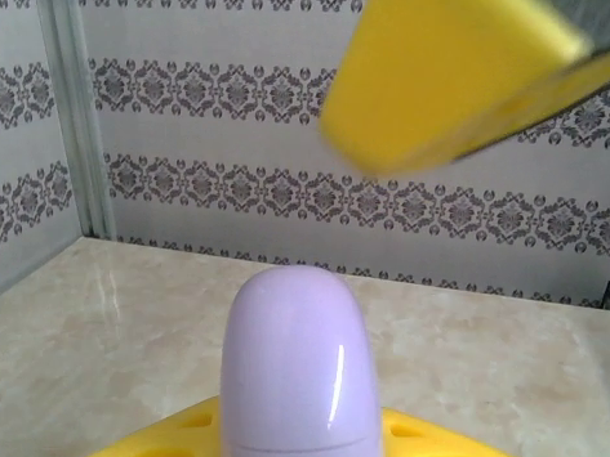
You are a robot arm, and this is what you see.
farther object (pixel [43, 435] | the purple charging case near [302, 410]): pixel [43, 435]
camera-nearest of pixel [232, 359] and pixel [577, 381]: pixel [232, 359]
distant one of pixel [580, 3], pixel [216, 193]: pixel [216, 193]
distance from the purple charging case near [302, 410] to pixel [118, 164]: 752 mm
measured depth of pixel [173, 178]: 733 mm
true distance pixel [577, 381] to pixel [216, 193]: 499 mm
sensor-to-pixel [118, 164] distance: 746 mm
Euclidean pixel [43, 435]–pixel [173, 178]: 412 mm
